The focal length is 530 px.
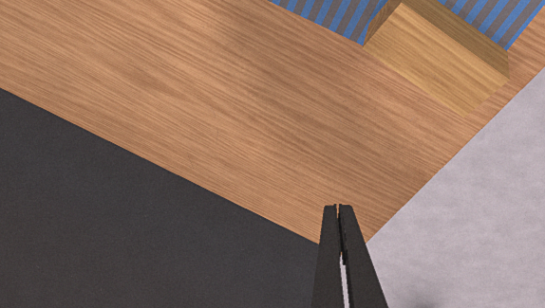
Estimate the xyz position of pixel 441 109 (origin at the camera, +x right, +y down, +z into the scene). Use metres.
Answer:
(0.154, -0.041, 0.476)

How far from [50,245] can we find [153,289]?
5.29 inches

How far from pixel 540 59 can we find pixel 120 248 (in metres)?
0.527

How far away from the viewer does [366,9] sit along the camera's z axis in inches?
16.96

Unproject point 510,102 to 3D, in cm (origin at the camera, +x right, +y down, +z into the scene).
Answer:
(67.6, -14.6, 147.9)

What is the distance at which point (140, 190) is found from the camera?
747 millimetres

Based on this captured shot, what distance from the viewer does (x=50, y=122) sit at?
0.761 meters

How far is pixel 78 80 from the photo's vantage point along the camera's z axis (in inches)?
22.83

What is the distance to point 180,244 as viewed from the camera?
0.719m

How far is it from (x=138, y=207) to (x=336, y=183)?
299mm

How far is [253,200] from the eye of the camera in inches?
24.99

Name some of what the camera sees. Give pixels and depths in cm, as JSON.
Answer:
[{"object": "block", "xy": [437, 49], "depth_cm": 39.2}]

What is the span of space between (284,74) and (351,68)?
6.5 centimetres

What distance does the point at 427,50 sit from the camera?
15.56 inches

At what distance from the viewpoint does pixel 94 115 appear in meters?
0.611
